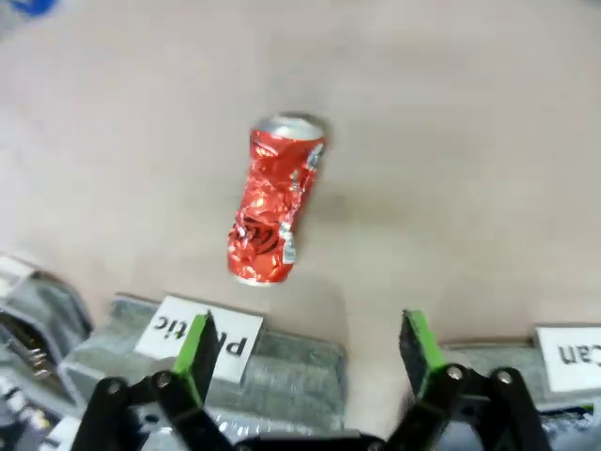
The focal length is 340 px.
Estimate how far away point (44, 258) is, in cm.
38.5
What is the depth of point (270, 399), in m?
0.259
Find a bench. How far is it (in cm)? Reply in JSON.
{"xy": [470, 169], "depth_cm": 24.2}
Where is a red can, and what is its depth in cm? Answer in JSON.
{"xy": [273, 201], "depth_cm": 24.7}
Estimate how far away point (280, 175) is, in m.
0.236
